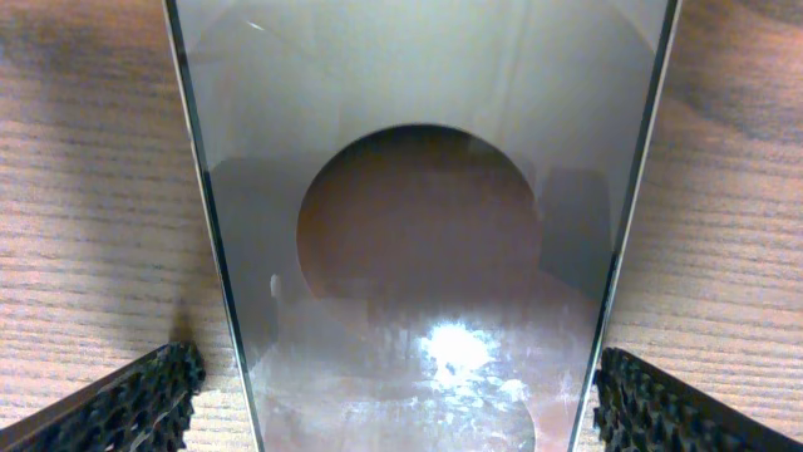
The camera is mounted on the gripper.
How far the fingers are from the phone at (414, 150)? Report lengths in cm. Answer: Something like 5.2 centimetres.
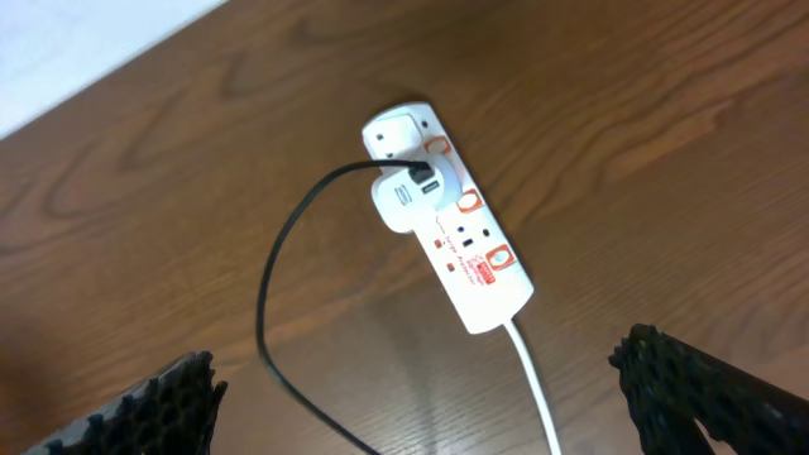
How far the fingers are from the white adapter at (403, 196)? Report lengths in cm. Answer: Something like 23.6 centimetres.
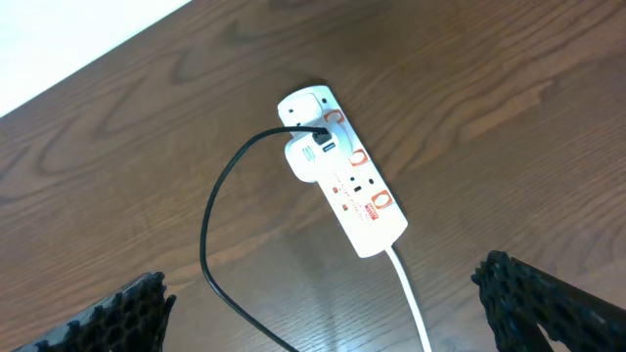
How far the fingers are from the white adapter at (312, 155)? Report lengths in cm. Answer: Something like 24.5 centimetres.
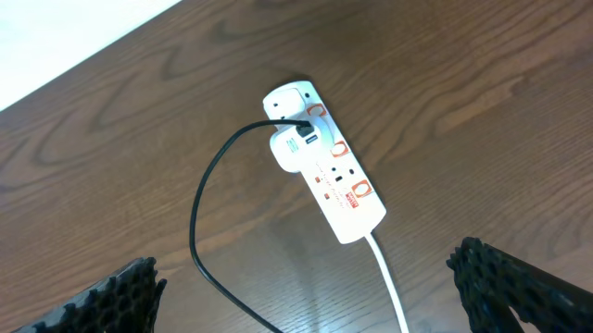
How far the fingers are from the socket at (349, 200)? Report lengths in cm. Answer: Something like 26.5 centimetres.
